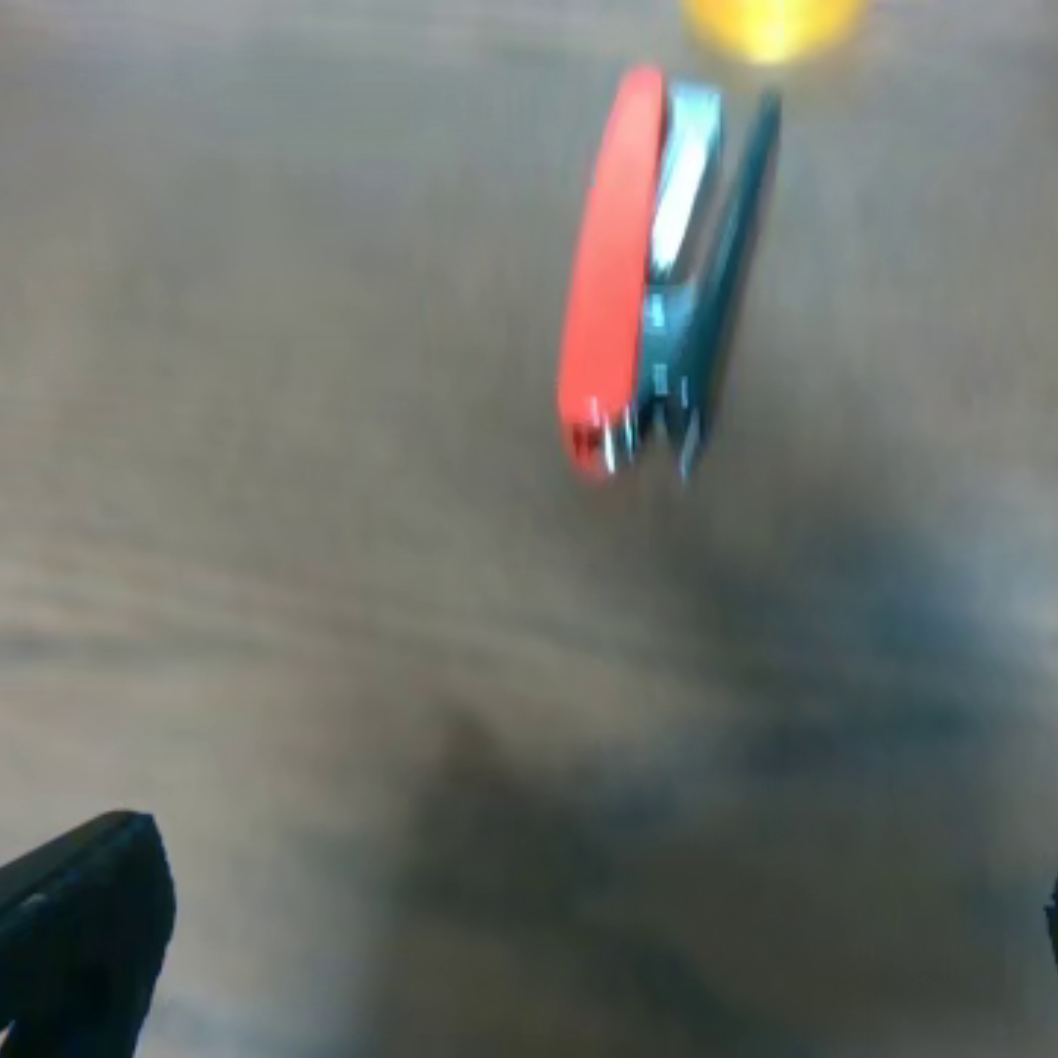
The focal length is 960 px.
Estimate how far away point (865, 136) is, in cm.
24.1
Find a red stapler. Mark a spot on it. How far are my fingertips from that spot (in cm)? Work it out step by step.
Where the fingertips would meet: at (594, 869), depth ≈ 9.5 cm
Red stapler: at (650, 280), depth ≈ 20.1 cm
Forward = object depth − fingertip depth = 20.1 − 9.5 = 10.6 cm
Right of the fingertips ≈ 1.1 cm
Down from the fingertips ≈ -8.7 cm
Straight-line distance = √(forward² + right² + down²) = √(10.6² + 1.1² + (-8.7)²) = 13.8 cm
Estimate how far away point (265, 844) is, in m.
0.175
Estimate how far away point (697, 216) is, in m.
0.225
